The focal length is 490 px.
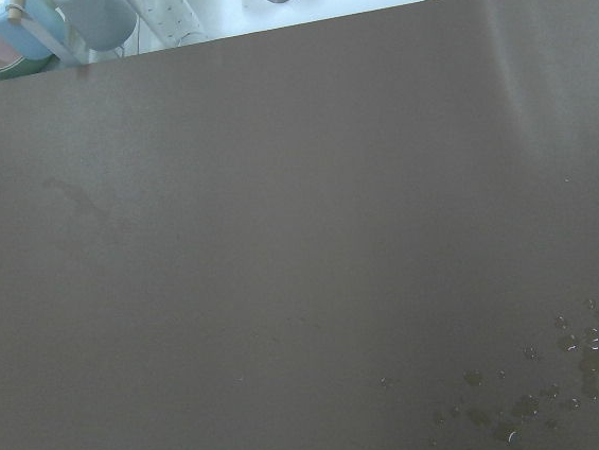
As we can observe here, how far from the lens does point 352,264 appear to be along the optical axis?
18.14 inches

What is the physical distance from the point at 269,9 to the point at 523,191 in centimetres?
42.8

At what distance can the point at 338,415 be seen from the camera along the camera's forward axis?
1.412ft

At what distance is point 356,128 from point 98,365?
1.146 ft

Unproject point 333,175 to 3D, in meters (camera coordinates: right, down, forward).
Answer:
(0.034, -0.049, 0.487)

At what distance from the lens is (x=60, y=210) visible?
54.9cm

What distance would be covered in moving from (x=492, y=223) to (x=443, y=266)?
59 mm

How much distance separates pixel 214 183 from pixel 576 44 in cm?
37.7

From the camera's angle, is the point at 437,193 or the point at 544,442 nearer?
the point at 544,442

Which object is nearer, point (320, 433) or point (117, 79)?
point (320, 433)

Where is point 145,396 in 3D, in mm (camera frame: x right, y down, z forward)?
(-147, 164, 474)

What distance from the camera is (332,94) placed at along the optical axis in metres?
0.509

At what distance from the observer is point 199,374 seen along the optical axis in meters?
0.467

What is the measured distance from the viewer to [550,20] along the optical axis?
47.4cm

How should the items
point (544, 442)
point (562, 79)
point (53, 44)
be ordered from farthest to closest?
1. point (53, 44)
2. point (562, 79)
3. point (544, 442)

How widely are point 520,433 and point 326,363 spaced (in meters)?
0.166

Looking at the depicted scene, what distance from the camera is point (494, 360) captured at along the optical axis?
41.4cm

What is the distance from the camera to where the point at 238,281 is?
48.2cm

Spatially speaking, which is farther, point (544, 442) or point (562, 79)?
point (562, 79)

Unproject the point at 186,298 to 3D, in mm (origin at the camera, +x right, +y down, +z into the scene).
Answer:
(-112, 73, 490)

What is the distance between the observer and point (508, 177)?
0.449m

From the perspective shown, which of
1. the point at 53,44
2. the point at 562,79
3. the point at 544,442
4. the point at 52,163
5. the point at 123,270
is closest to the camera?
the point at 544,442

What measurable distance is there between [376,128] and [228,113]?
0.161 meters
